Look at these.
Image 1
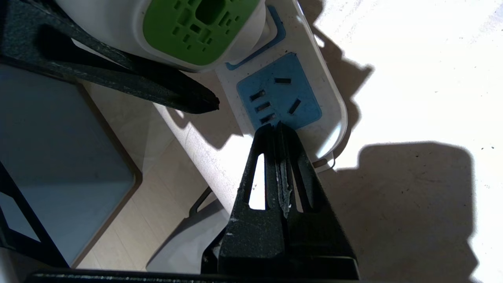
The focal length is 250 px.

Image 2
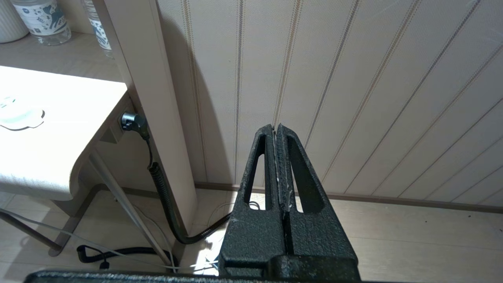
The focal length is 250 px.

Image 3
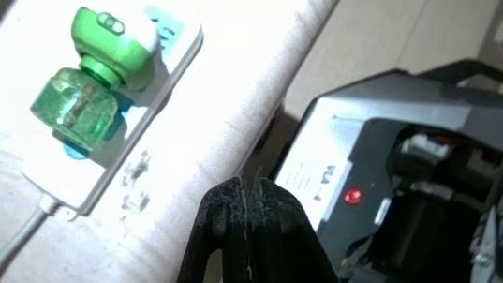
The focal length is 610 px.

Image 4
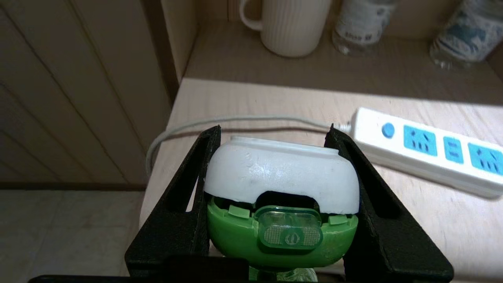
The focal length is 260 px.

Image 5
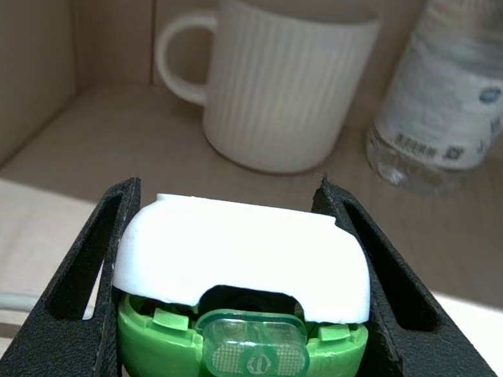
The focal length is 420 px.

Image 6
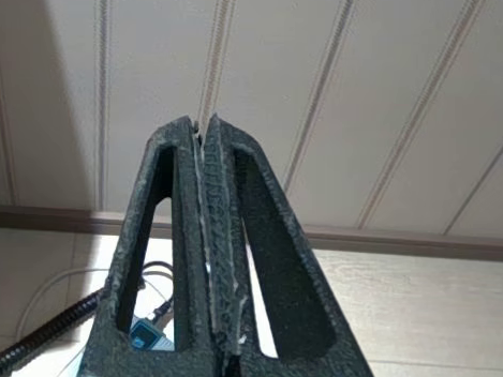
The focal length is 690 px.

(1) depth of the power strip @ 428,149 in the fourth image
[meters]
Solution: 0.26m
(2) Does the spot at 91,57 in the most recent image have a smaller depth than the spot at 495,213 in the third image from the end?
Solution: no
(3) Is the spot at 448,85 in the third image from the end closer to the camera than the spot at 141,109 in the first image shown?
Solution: yes
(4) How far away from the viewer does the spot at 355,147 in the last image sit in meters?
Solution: 0.83m
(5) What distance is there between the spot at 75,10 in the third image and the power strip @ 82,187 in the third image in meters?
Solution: 0.14m
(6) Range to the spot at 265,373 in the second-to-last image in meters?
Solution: 0.06m
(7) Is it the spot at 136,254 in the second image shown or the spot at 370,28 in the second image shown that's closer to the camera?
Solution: the spot at 370,28 in the second image shown
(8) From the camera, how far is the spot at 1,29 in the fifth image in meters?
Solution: 0.21m
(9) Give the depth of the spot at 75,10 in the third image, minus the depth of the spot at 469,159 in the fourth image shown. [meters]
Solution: 0.21m
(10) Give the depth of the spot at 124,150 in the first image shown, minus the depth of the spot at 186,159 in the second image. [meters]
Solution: 0.37m
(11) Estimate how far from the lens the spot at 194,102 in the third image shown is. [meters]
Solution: 0.45m
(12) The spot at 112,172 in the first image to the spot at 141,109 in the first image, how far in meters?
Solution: 0.32m
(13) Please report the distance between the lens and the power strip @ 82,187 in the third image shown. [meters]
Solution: 0.42m
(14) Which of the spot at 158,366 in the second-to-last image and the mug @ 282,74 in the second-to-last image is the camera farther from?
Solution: the mug @ 282,74 in the second-to-last image
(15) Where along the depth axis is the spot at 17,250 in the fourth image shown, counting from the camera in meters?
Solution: 0.91m
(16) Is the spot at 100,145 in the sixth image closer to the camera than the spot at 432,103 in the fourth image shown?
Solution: no
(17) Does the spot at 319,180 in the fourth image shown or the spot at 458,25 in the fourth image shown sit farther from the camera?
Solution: the spot at 458,25 in the fourth image shown
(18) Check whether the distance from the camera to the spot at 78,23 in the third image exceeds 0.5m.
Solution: no
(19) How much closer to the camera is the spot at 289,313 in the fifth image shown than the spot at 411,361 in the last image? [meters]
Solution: 0.84m
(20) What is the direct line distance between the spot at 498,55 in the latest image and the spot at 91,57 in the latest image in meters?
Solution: 0.41m
